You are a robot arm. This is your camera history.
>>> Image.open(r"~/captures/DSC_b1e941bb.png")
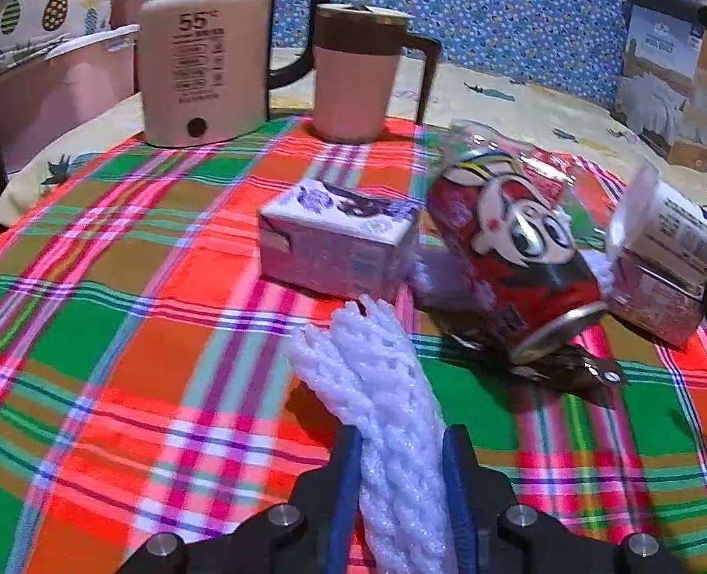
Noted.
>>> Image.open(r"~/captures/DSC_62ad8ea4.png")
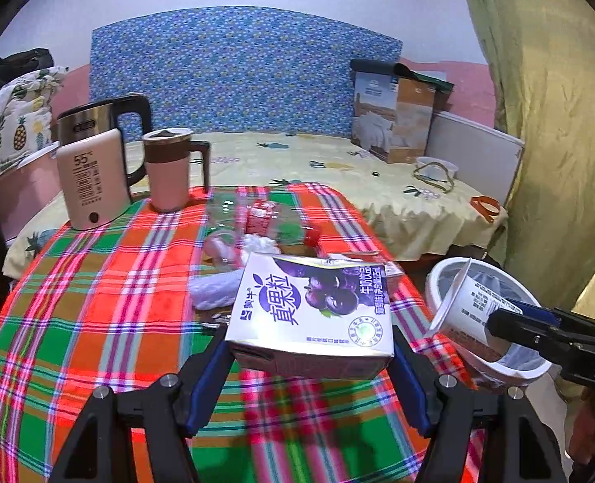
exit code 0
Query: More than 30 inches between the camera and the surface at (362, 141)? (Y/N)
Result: Y
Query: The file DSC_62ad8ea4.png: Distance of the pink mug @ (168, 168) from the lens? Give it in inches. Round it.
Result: 14 inches
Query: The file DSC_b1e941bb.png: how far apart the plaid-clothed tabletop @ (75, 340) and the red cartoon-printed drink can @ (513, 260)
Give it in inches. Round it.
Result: 8 inches
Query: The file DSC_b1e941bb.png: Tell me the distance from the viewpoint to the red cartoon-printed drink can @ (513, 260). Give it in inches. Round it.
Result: 6 inches
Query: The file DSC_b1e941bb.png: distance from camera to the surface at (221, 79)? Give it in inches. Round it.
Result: 13 inches
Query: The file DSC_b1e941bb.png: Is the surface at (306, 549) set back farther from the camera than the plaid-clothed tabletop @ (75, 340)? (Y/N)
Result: N
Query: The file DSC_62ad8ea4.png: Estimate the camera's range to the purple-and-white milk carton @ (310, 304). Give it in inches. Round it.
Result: 4 inches
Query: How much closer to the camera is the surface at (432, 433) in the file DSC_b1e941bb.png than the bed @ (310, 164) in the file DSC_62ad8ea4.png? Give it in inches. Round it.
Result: 35 inches
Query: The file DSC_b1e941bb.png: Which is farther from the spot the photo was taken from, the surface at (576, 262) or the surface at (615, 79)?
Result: the surface at (615, 79)
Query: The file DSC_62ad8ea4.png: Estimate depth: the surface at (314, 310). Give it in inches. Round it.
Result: 4 inches
